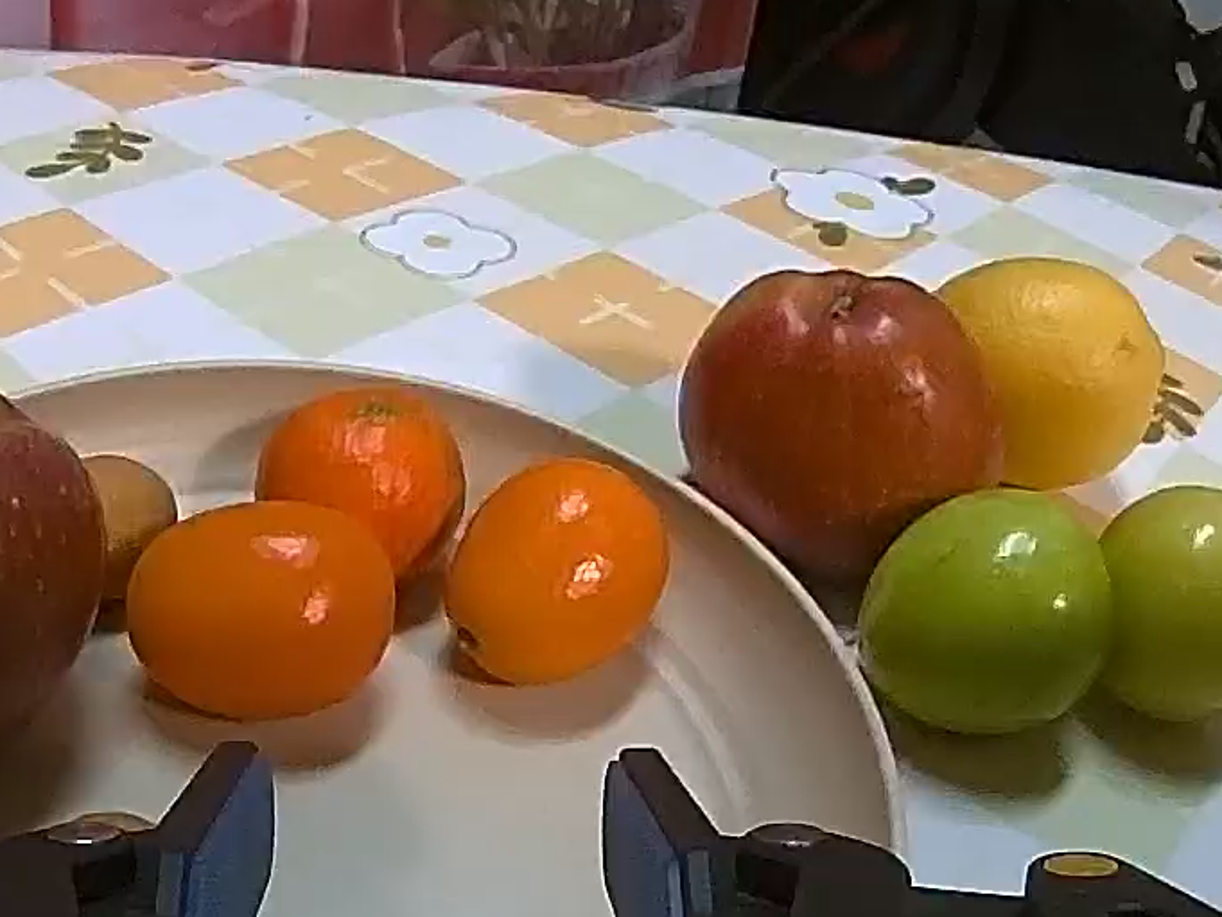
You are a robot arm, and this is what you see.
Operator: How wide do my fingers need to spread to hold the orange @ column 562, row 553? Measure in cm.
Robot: Roughly 4.2 cm
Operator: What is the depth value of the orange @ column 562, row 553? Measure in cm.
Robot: Roughly 22.5 cm
